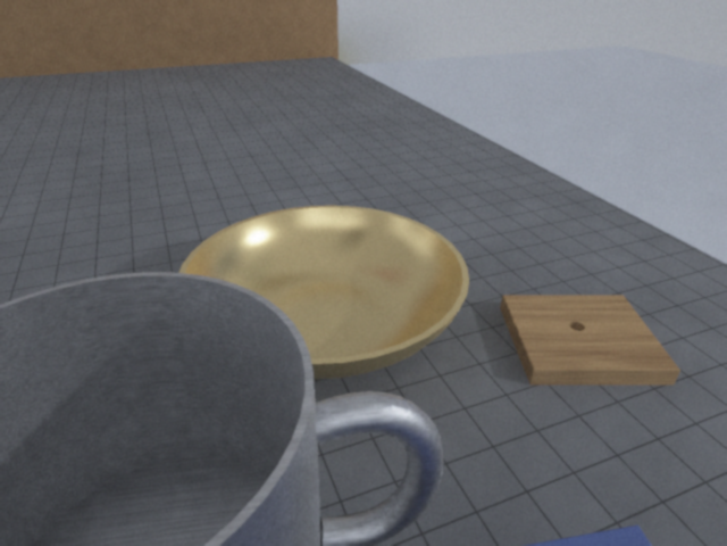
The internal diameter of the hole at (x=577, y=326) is 0.7 centimetres.
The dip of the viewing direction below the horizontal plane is 32°.
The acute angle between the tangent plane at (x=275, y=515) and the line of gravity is 0°.
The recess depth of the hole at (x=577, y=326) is 0.4 centimetres.
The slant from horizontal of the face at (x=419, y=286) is 38°.
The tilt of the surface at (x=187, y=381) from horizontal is 89°.
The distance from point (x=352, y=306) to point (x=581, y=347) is 11.6 centimetres.
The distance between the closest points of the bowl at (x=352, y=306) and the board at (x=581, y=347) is 3.3 centimetres.
